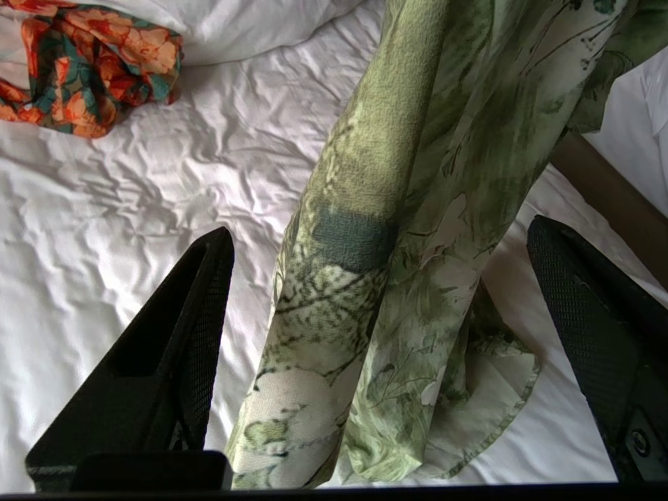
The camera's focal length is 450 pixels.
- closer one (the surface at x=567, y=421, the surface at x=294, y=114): The surface at x=567, y=421
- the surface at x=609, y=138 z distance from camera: 49.3 inches
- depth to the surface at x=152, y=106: 31.1 inches
